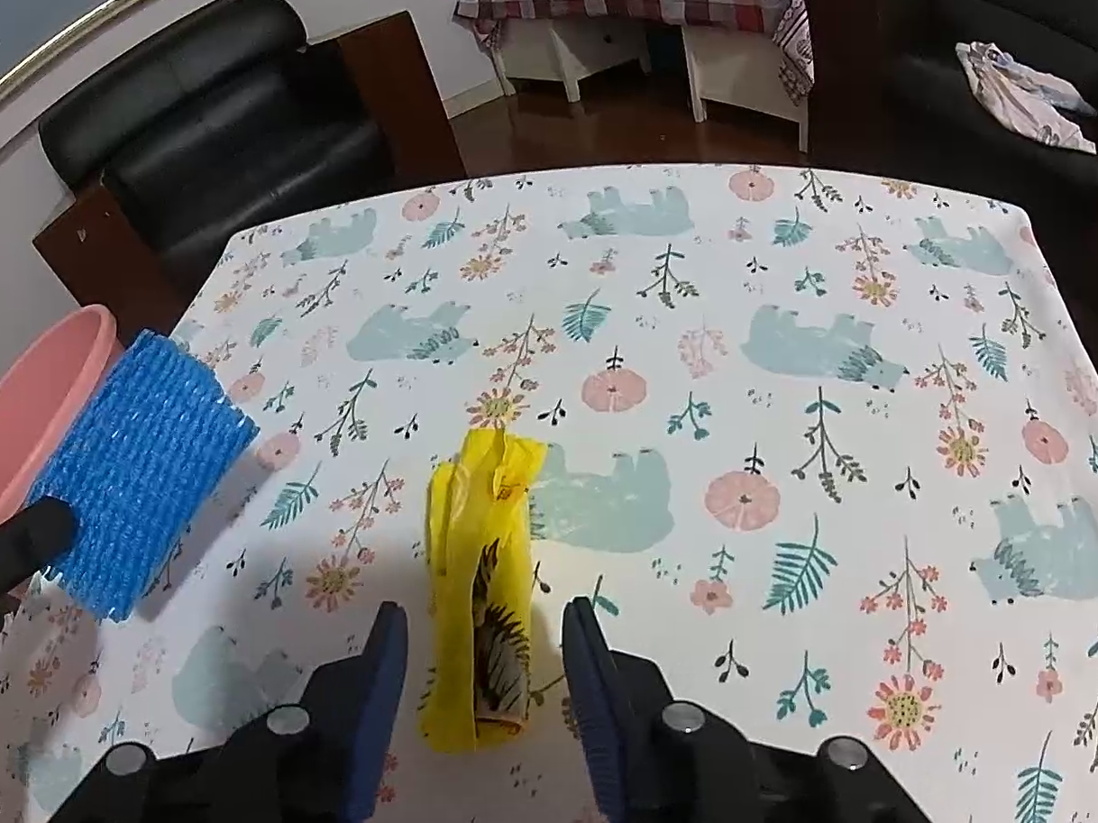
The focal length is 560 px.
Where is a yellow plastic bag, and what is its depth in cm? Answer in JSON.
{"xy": [479, 530], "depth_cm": 13.9}
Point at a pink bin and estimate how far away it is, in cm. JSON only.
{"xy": [42, 391], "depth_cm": 35.9}
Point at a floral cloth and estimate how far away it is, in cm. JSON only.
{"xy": [839, 477], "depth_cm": 14.8}
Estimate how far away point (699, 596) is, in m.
0.14
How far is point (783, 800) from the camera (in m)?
0.06
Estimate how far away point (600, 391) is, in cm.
19.4
